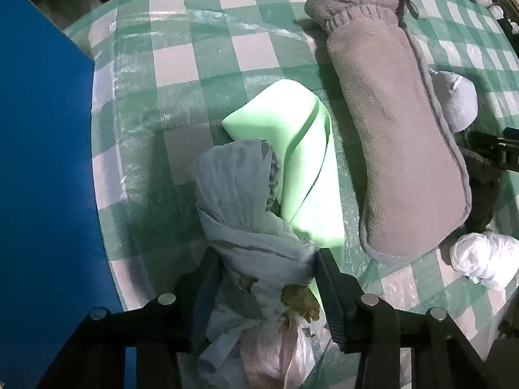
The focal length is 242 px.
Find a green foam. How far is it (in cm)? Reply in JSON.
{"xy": [307, 161], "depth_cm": 14.5}
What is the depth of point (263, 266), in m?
0.104
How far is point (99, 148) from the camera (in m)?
0.129
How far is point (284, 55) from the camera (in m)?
0.161
